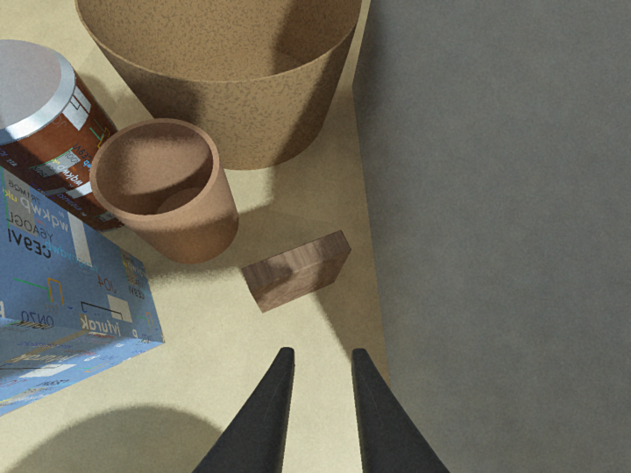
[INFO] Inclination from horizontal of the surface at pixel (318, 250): 0°
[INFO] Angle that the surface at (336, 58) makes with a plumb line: 5°
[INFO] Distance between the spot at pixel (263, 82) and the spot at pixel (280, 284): 118 mm
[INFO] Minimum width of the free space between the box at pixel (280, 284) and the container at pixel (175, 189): 45 mm
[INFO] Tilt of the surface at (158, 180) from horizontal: 89°
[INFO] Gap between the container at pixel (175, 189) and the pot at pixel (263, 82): 9 mm
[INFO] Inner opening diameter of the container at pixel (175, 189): 65 mm
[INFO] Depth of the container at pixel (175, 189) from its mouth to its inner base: 75 mm
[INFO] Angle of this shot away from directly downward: 23°
